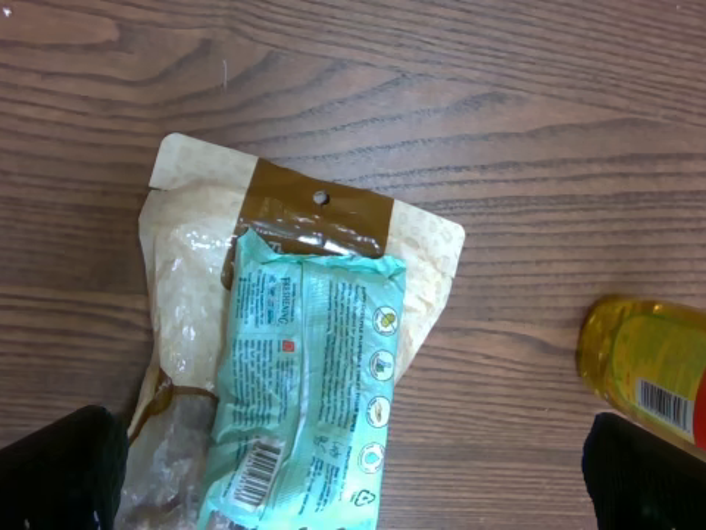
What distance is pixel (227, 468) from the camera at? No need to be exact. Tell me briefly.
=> 194 mm, roughly.
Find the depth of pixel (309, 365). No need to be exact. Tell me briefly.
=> That's 200 mm.
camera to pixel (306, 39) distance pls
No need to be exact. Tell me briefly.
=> It's about 225 mm away.
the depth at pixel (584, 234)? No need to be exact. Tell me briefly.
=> About 265 mm.
